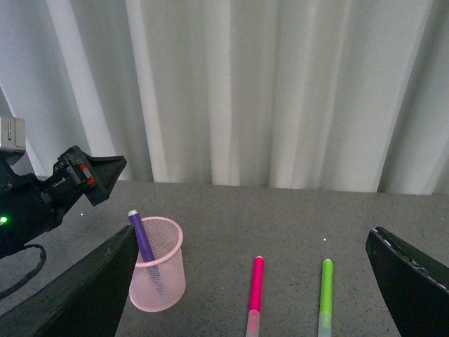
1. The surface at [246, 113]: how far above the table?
~17 centimeters
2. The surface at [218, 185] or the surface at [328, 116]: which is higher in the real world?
The surface at [328, 116]
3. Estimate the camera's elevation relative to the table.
~35 centimeters
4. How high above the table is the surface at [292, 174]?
~3 centimeters
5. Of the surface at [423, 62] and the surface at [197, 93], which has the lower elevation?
The surface at [197, 93]
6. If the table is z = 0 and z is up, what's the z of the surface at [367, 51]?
~29 centimeters
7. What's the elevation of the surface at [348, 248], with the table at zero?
~0 centimeters
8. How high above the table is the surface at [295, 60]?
~27 centimeters
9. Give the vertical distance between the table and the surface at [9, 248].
~16 centimeters
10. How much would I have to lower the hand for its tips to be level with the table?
~28 centimeters
